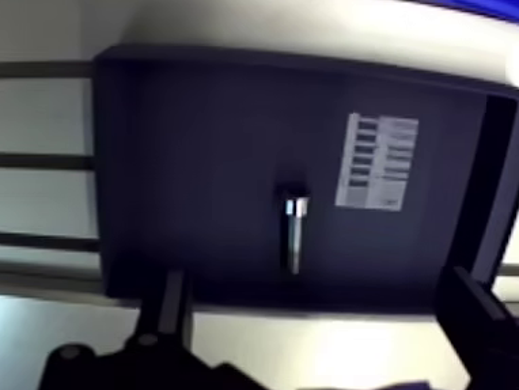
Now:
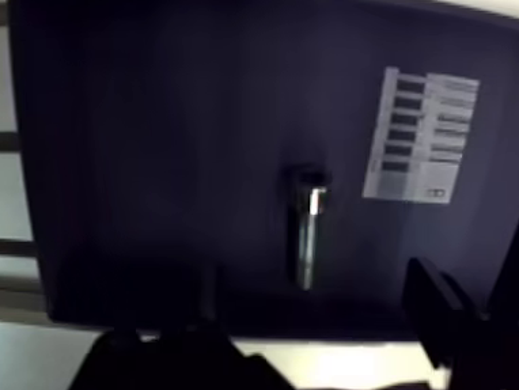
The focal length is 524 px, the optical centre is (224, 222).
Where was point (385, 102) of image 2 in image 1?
[349, 137]
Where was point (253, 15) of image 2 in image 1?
[258, 78]
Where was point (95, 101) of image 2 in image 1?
[146, 135]
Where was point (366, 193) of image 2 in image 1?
[337, 202]
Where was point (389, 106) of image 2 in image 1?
[352, 140]
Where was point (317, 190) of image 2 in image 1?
[301, 200]
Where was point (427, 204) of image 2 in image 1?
[384, 210]
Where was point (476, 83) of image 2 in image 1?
[416, 122]
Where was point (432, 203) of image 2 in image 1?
[388, 209]
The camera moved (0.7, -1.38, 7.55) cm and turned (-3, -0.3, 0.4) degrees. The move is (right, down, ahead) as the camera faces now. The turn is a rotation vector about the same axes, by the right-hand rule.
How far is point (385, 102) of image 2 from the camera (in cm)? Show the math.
Match in image 1: (349, 137)
Lens distortion: too large to triangulate
Depth: about 17.0 cm
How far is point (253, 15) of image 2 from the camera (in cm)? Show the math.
Match in image 1: (258, 78)
Lens distortion: too large to triangulate
Depth: about 15.7 cm
